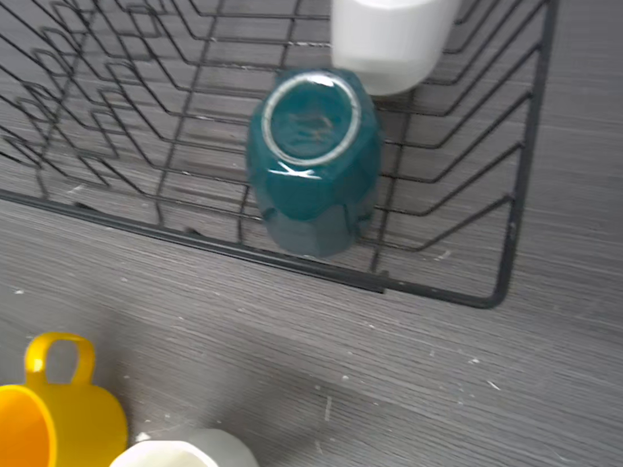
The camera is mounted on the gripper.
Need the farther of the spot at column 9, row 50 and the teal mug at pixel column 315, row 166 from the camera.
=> the spot at column 9, row 50
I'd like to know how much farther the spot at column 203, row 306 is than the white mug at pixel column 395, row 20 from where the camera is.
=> approx. 0.044 m
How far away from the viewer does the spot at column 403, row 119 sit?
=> approx. 0.354 m
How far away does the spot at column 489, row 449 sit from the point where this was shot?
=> approx. 0.274 m
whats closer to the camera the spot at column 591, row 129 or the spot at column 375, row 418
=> the spot at column 375, row 418
